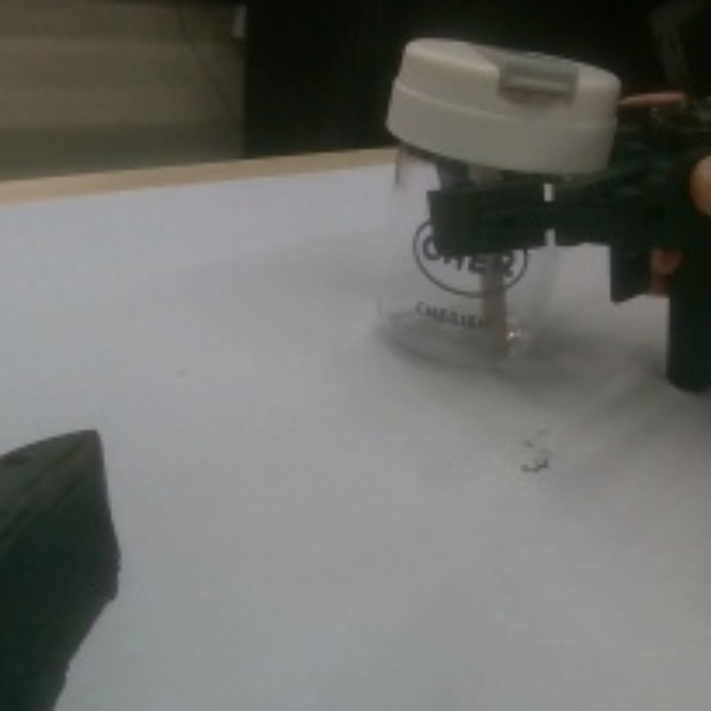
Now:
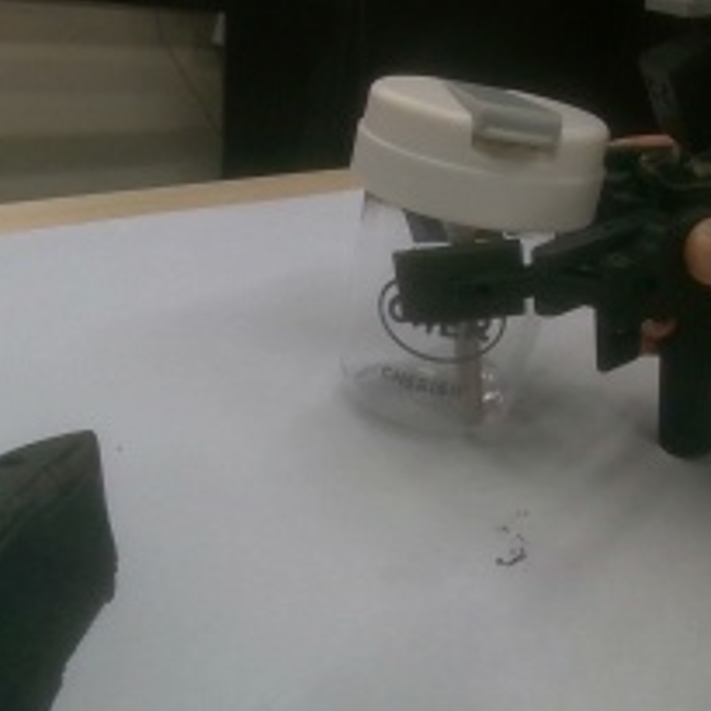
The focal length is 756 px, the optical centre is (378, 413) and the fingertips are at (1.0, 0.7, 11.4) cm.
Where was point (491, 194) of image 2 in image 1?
[514, 138]
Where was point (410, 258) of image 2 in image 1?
[443, 195]
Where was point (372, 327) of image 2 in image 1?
[407, 267]
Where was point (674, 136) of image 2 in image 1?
[682, 90]
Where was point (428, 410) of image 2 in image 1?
[458, 348]
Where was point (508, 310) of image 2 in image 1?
[531, 242]
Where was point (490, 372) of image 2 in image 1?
[514, 312]
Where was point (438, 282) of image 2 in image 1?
[468, 217]
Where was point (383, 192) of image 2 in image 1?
[417, 139]
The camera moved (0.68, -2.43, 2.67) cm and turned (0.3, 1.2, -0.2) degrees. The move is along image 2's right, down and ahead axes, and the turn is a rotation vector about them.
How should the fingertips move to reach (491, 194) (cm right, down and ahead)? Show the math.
In image 1: (514, 138)
Lens distortion: small
Corrected for the turn = (514, 138) rotated by (-0.3, -1.2, 0.2) degrees = (498, 144)
Parallax in y = 144 - 194 = -50 px
Pixels from centre = 144 - 413 = -269 px
Depth = (focal length × move down - pixels from centre × move ahead) / parallax = (756 × (-2.43) - (-269) × 2.67) / (-50) = (-1837.08 - (-718.23)) / (-50) = -1118.85 / (-50) = 22.4 cm
Right of the camera = (x - centre x) × depth / focal length = (491 - 378) × 22.4 / 756 = 3.3 cm
Down from the camera = (y - centre y) × depth / focal length = (194 - 413) × 22.4 / 756 = -6.5 cm
Offset = (right, down, depth) - fingertips = (3.3, -6.5, 22.4) - (1.0, 0.7, 11.4) = (2.3, -7.2, 11.0) cm
Between the fingers? no
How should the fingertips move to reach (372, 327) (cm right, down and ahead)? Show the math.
In image 1: (407, 267)
Lens distortion: small
Corrected for the turn = (407, 267) rotated by (-0.3, -1.2, 0.2) degrees = (392, 271)
Parallax in y = 271 - 327 = -56 px
Pixels from centre = 271 - 413 = -142 px
Depth = (focal length × move down - pixels from centre × move ahead) / parallax = (756 × (-2.43) - (-142) × 2.67) / (-56) = (-1837.08 - (-379.14)) / (-56) = -1457.94 / (-56) = 26.0 cm
Right of the camera = (x - centre x) × depth / focal length = (372 - 378) × 26.0 / 756 = -0.2 cm
Down from the camera = (y - centre y) × depth / focal length = (327 - 413) × 26.0 / 756 = -3.0 cm
Offset = (right, down, depth) - fingertips = (-0.2, -3.0, 26.0) - (1.0, 0.7, 11.4) = (-1.2, -3.7, 14.6) cm
Between the fingers? no
